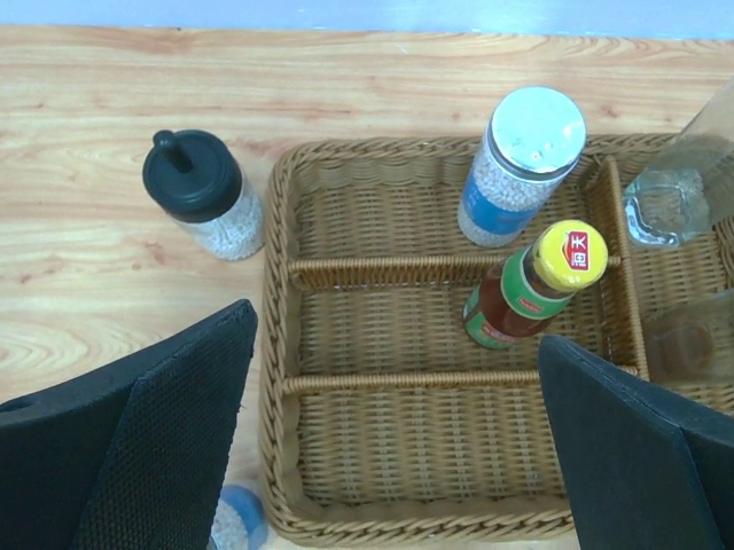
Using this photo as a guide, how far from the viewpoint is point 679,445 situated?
2.95 inches

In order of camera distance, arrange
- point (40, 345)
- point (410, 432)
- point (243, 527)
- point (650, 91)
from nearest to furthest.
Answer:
point (243, 527) → point (410, 432) → point (40, 345) → point (650, 91)

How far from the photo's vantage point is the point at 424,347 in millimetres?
406

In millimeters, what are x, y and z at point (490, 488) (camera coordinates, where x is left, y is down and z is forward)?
(-95, 164, 371)

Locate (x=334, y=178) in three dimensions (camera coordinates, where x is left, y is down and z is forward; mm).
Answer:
(28, -83, 430)

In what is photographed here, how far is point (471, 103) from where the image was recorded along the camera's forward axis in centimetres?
47.3

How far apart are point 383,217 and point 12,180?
34.6 cm

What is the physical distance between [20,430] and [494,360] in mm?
373

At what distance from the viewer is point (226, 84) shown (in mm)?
492

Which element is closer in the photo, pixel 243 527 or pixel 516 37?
pixel 243 527

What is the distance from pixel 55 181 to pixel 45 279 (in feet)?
0.306

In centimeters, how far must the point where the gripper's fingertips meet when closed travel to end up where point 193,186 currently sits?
24.3

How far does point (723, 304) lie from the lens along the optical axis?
276 mm

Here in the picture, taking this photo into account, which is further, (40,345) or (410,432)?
(40,345)

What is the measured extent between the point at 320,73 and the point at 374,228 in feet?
0.570

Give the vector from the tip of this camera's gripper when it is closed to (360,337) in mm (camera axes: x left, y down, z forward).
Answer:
(13, 32, 261)

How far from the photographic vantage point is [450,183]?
17.27 inches

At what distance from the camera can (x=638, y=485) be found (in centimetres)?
8.8

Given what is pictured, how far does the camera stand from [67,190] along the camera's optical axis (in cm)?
46.8

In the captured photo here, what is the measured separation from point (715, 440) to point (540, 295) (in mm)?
184

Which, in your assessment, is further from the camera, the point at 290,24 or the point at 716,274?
the point at 290,24

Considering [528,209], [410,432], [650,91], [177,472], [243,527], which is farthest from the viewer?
[650,91]

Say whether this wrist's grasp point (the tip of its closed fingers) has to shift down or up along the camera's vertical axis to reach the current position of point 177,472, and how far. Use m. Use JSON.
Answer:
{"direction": "down", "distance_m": 0.020}

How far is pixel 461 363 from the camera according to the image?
40.1 cm

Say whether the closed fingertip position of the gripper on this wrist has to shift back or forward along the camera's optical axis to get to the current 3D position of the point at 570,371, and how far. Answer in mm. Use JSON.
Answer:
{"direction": "back", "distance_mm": 27}

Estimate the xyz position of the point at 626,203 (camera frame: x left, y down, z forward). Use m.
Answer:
(-0.220, -0.061, 0.406)

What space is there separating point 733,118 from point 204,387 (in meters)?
0.310
